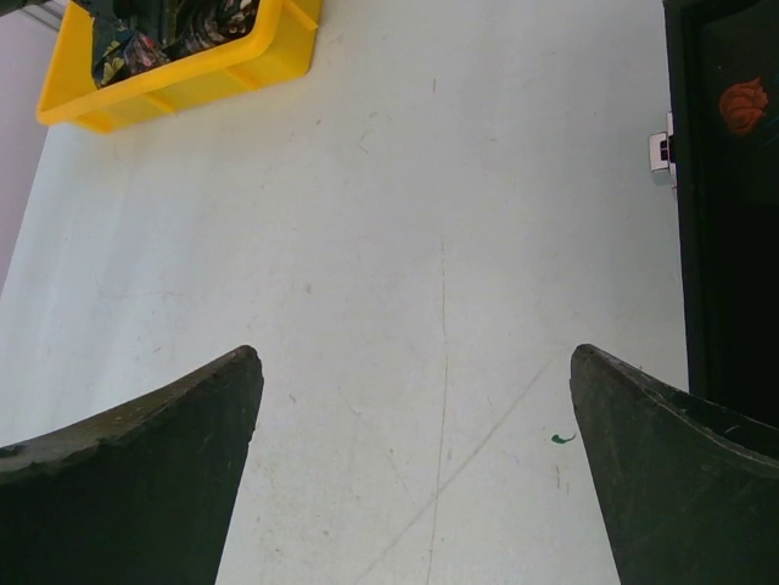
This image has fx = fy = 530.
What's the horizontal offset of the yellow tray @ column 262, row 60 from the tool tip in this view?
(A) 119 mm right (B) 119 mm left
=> B
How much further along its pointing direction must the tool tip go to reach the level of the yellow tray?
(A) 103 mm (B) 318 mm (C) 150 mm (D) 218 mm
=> B
